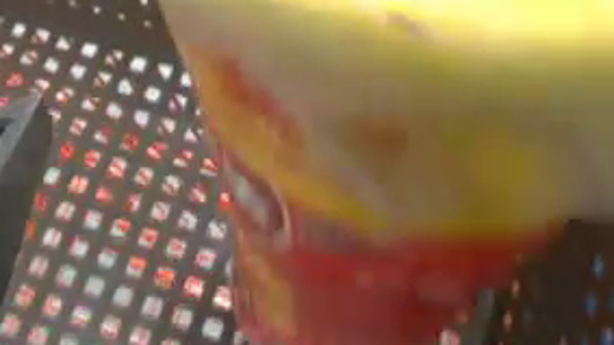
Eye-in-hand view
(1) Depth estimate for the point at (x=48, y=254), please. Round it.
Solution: 26 cm.
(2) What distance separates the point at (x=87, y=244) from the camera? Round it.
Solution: 26 cm.
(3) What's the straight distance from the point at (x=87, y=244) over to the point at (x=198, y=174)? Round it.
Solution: 5 cm.
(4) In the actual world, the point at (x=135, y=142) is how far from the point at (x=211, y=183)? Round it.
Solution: 4 cm.
